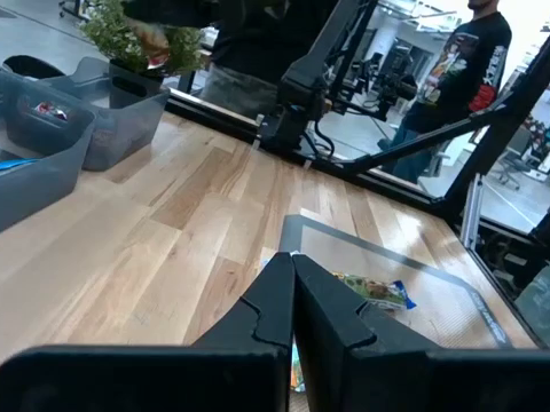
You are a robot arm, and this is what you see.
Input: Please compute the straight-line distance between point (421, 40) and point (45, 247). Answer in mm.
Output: 3738 mm
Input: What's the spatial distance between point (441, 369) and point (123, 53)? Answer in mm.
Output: 604 mm
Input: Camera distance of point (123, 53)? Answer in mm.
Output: 535 mm
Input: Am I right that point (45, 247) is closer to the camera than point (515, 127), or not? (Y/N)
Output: Y
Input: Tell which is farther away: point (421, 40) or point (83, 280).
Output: Point (421, 40)
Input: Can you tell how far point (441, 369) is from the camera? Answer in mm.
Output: 36 mm
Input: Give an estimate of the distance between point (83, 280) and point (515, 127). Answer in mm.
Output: 731 mm
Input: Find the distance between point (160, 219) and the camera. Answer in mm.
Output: 403 mm
